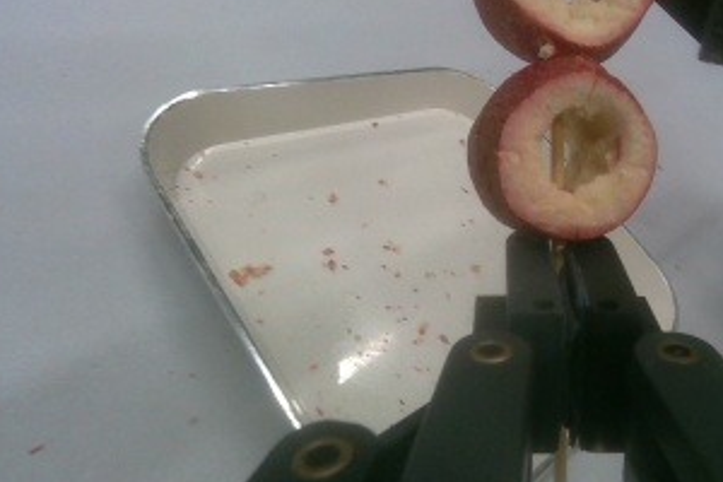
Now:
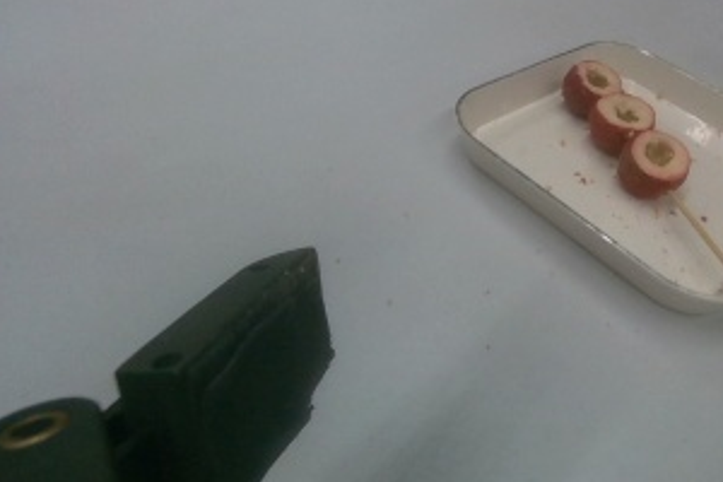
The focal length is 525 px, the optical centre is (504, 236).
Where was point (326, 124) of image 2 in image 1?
out of view
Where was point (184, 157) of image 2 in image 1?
out of view
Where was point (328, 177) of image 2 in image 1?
out of view
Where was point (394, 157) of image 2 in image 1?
[28, 165]
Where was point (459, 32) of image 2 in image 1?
[274, 3]
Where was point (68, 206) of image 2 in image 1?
out of view
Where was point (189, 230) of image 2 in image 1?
out of view
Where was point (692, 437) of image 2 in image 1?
out of view
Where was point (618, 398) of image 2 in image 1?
out of view
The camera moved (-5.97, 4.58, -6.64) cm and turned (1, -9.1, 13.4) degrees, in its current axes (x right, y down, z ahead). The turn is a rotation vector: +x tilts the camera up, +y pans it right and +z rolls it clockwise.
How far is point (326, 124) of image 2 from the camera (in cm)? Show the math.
Match in image 1: out of view, so can't triangulate
Depth ≈ 23.6 cm
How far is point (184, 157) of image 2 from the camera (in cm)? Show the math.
Match in image 1: out of view, so can't triangulate
Depth ≈ 20.5 cm
